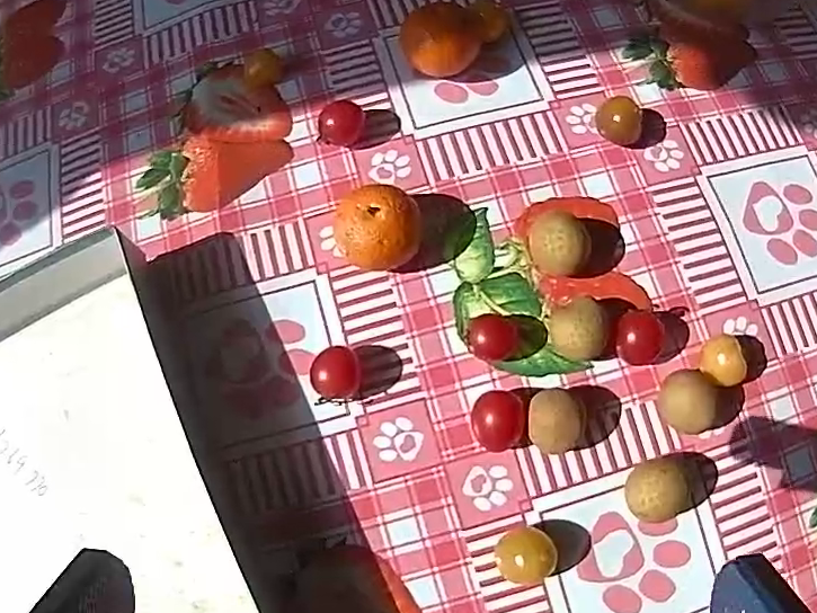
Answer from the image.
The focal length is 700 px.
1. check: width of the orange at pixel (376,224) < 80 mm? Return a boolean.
true
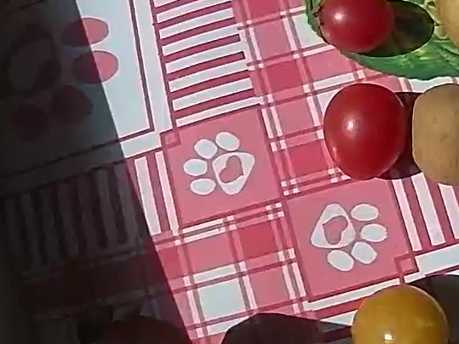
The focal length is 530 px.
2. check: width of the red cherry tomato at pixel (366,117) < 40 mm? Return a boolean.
true
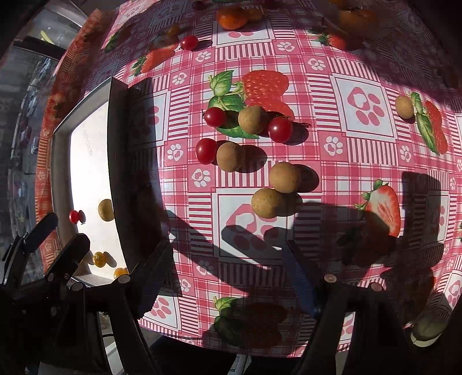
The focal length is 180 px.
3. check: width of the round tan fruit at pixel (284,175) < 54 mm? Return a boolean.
true
